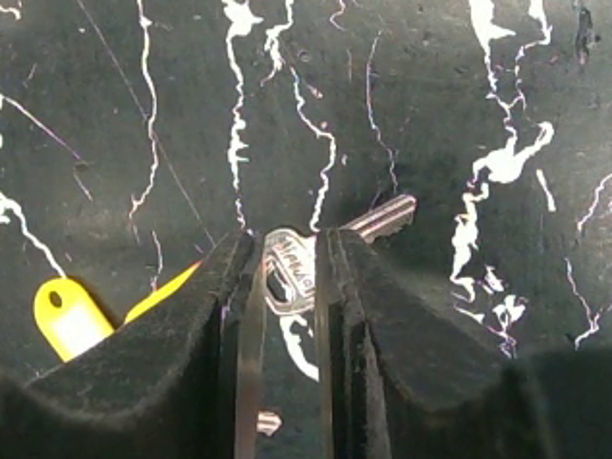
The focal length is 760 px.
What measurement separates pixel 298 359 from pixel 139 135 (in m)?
0.080

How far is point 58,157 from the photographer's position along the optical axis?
23.1 centimetres

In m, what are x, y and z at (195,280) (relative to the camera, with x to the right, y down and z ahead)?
(-0.017, 0.007, 0.116)

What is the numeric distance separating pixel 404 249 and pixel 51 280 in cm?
11.3

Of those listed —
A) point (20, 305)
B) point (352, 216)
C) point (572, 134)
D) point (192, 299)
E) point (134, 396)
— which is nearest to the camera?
point (134, 396)

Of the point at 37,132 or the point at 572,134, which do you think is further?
the point at 37,132

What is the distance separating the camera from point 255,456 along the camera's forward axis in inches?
9.45

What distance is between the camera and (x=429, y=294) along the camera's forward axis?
211mm

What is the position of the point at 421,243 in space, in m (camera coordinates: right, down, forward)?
(0.031, 0.004, 0.207)

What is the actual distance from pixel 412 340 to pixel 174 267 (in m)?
0.148

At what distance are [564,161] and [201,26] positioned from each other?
0.340 ft

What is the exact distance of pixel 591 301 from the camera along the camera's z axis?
0.199 m

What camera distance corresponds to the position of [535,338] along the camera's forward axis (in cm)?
20.6

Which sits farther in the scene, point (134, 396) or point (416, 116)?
point (416, 116)

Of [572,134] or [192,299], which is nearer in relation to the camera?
[192,299]

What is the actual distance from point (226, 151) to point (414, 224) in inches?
2.22

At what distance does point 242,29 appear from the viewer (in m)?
0.204

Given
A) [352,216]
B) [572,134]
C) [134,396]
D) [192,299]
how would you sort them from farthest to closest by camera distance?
[352,216] > [572,134] > [192,299] > [134,396]

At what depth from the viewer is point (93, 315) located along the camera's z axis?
239 mm

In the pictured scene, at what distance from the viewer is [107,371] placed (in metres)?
0.083

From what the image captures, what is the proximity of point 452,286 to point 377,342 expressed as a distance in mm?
121

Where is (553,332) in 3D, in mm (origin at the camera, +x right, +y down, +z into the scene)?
(65, 27, 204)

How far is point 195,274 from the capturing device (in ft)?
0.394
